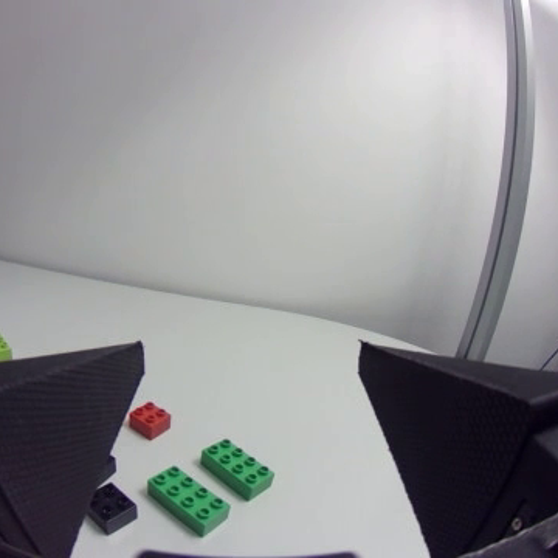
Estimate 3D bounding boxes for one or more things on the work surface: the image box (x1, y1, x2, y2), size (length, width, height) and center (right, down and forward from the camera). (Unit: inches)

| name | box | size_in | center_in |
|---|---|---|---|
| green toy brick | [147, 467, 231, 536] | [2.5, 1.1, 0.9] | [-2.7, 7.1, 9.1] |
| green toy brick | [202, 439, 274, 501] | [2.5, 1.1, 0.9] | [-1.4, 6.9, 11.2] |

